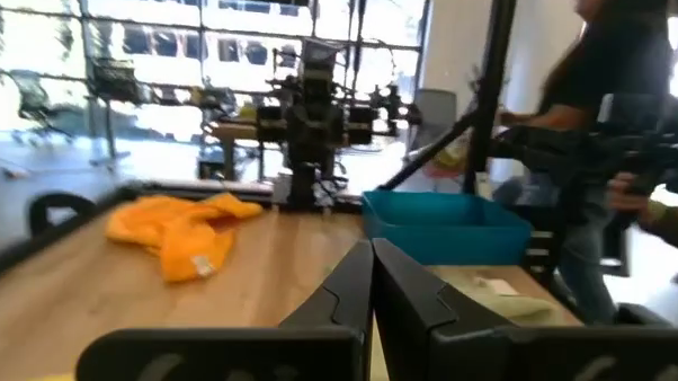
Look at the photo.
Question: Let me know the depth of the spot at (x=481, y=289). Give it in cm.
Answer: 51.9 centimetres

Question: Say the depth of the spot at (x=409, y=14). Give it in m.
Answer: 3.139 metres

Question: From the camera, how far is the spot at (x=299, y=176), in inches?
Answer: 29.5 inches

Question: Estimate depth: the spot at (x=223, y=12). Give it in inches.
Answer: 125.7 inches

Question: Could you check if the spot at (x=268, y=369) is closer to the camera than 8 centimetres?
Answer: Yes

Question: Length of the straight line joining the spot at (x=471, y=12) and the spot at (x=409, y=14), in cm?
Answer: 54.2 centimetres

